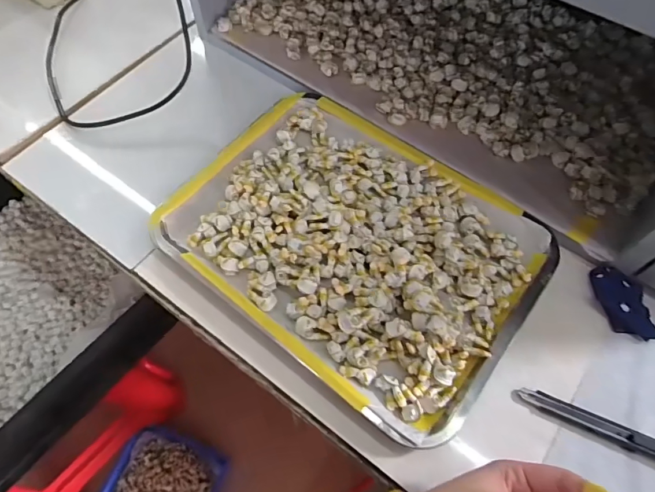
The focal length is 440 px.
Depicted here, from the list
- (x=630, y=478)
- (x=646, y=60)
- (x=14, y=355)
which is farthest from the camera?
(x=14, y=355)

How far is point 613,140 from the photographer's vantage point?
18.65 inches

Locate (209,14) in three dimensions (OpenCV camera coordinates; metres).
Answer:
(-0.153, -0.298, 0.571)

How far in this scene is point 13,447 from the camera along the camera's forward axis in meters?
0.554

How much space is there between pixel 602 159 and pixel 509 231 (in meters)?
0.122

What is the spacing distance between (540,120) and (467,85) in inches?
3.52

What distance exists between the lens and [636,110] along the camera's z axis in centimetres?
52.0

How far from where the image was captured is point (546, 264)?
1.391 ft

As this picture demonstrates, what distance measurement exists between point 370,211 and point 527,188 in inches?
6.79

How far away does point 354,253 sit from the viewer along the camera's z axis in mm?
436

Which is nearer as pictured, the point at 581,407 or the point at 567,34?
the point at 581,407

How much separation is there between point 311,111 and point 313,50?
3.65 inches

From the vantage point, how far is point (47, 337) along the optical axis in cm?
68.0

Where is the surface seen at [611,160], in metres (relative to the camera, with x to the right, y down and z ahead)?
(0.299, -0.090, 0.475)

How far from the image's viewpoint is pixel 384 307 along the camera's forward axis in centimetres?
40.0

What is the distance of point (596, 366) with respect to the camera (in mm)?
405

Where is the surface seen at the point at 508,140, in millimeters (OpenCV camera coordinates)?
(197, -114, 488)

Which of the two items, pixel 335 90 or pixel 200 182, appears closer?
pixel 200 182

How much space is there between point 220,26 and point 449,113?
1.037ft

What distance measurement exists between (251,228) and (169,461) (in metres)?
0.776

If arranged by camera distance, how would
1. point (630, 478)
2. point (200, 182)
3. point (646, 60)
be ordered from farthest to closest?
1. point (646, 60)
2. point (200, 182)
3. point (630, 478)

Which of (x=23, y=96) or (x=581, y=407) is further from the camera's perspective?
(x=23, y=96)

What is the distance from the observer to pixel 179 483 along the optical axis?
956 millimetres
